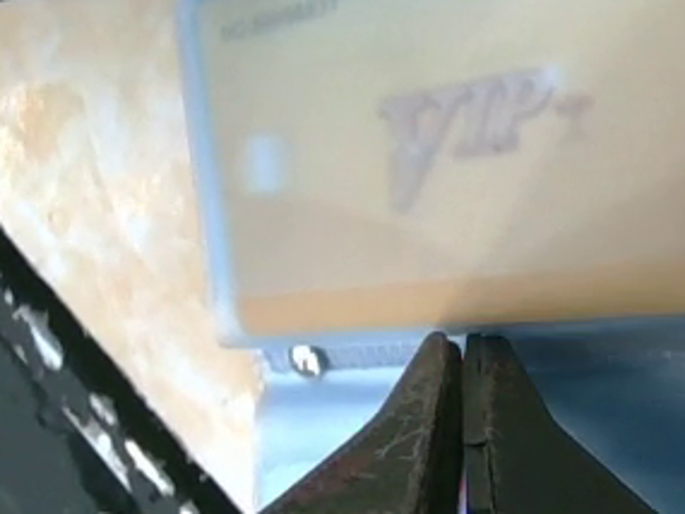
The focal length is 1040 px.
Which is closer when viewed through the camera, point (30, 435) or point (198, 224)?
point (198, 224)

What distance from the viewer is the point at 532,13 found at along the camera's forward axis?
0.132 meters

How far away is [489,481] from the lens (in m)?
0.094

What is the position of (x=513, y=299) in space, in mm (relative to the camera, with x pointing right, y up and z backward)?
(23, -6, -140)

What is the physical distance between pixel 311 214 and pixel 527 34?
0.152 feet

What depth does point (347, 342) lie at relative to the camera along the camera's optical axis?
163mm

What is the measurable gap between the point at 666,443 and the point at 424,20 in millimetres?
66

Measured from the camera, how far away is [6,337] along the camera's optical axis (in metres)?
0.237

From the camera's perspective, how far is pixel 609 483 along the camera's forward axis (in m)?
0.089

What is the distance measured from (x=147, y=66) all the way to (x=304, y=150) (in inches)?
1.93

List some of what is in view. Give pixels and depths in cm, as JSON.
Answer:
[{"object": "blue inner leaf", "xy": [681, 431], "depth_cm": 12.9}, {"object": "tan-yellow credit card", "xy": [489, 130], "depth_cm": 13.8}]

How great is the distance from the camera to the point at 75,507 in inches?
9.02

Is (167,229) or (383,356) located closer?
(383,356)

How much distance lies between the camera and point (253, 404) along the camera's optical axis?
191mm

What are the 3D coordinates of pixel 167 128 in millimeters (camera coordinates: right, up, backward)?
(-31, 24, -195)

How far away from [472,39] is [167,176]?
0.255ft

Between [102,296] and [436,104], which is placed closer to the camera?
[436,104]

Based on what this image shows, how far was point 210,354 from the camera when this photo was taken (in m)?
0.197
